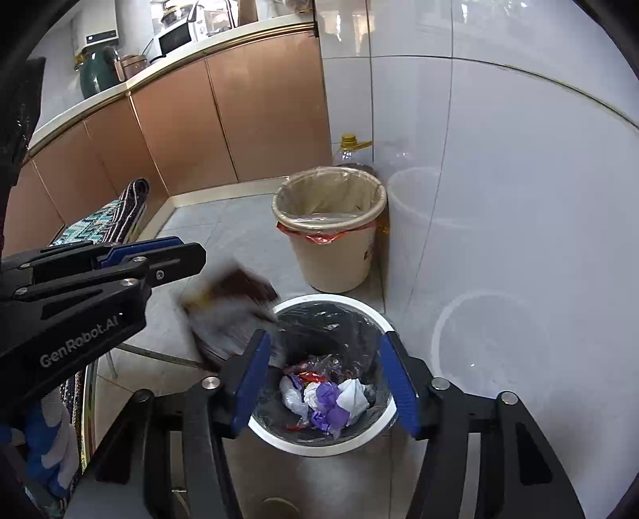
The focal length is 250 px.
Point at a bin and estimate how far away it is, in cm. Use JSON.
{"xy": [340, 195], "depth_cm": 68.1}
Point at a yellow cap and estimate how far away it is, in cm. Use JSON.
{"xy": [349, 143], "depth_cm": 64.0}
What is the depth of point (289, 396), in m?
0.403
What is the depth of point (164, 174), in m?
0.992
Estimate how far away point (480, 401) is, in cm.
6.6
